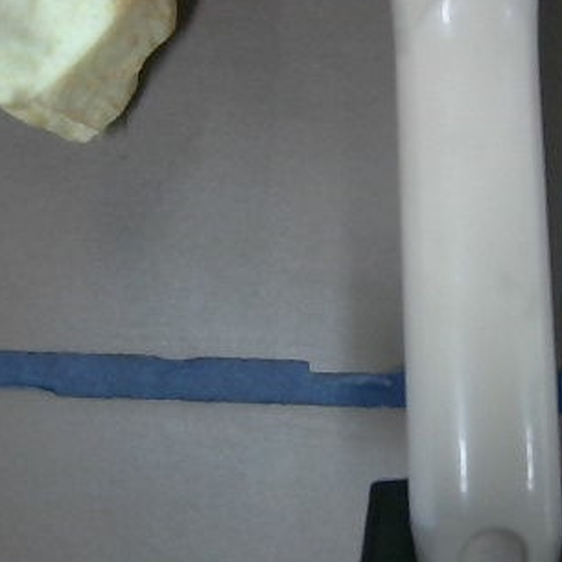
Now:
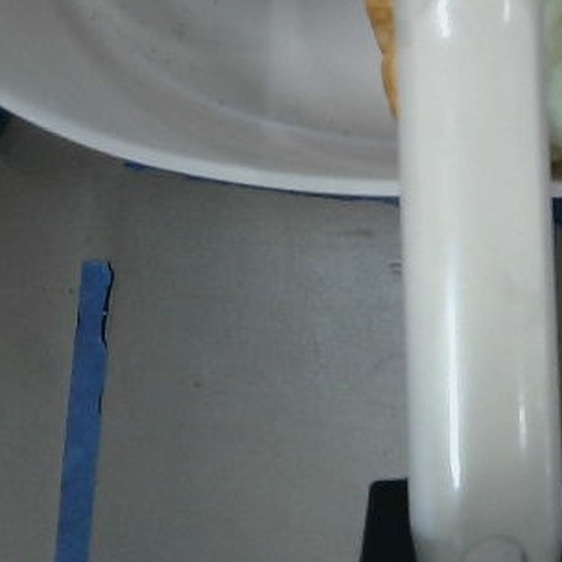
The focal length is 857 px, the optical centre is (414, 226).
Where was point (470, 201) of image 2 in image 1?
moved
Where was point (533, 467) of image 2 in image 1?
moved
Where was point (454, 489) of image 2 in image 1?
moved
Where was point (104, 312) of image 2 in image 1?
out of view
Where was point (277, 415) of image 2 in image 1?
out of view
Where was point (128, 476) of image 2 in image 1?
out of view
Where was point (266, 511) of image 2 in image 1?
out of view
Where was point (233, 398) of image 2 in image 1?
out of view
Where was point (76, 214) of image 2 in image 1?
out of view
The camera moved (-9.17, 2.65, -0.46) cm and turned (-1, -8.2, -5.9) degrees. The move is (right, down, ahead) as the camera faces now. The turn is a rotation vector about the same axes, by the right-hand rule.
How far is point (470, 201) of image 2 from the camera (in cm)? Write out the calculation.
In image 1: it moved, so can't triangulate
Depth by eye: about 12.4 cm
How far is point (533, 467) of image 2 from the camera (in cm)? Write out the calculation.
In image 1: it moved, so can't triangulate
Depth by eye: about 12.2 cm
